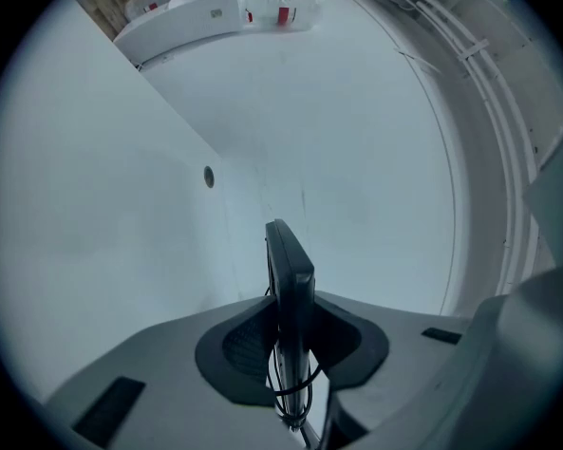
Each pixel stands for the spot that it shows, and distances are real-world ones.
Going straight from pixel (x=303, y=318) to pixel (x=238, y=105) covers 0.745 m.
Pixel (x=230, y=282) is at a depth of 0.503 m.
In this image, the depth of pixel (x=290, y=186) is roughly 0.549 m.
